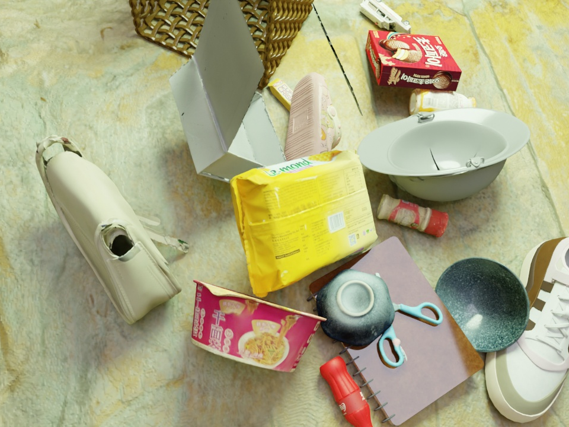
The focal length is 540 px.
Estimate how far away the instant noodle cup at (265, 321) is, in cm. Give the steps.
Edges: (193, 281), (324, 320)
Real size ≈ 17.5 cm
Size in pixels = √((324 − 193)² + (320 − 281)²) = 137 px
Distance from the camera = focal length × real size ÷ size in pixels = 540 × 17.5 ÷ 137 = 69.0 cm
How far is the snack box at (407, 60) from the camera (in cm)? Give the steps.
Edges: (367, 58), (458, 66)
Real size ≈ 16.0 cm
Size in pixels = √((458 − 367)² + (66 − 58)²) = 91 px
Distance from the camera = focal length × real size ÷ size in pixels = 540 × 16.0 ÷ 91 = 94.9 cm
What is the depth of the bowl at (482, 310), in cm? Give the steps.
Edges: (458, 260), (514, 343)
Real size ≈ 14.5 cm
Size in pixels = √((514 − 458)² + (343 − 260)²) = 100 px
Distance from the camera = focal length × real size ÷ size in pixels = 540 × 14.5 ÷ 100 = 78.3 cm
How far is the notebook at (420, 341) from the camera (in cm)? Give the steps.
Edges: (344, 264), (437, 400)
Real size ≈ 23.6 cm
Size in pixels = √((437 − 344)² + (400 − 264)²) = 165 px
Distance from the camera = focal length × real size ÷ size in pixels = 540 × 23.6 ÷ 165 = 77.2 cm
